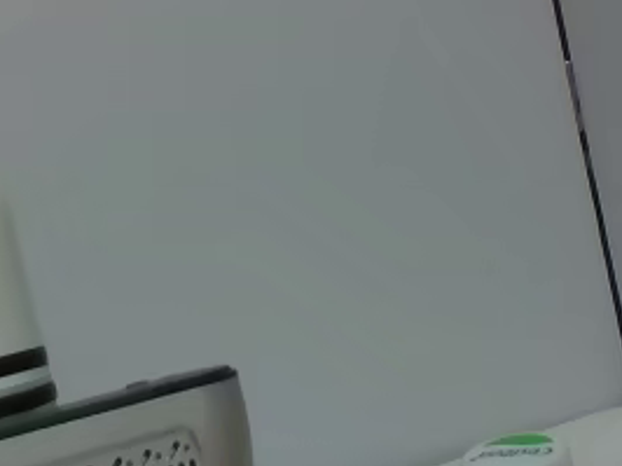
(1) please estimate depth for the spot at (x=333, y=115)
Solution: Around 85.2 cm.
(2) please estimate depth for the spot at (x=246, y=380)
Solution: Around 86.6 cm.
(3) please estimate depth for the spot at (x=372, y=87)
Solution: Around 85.5 cm.
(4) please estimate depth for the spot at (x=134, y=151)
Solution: Around 82.3 cm.
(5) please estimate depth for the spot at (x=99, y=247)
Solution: Around 82.6 cm.
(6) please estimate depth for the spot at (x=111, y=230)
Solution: Around 82.6 cm.
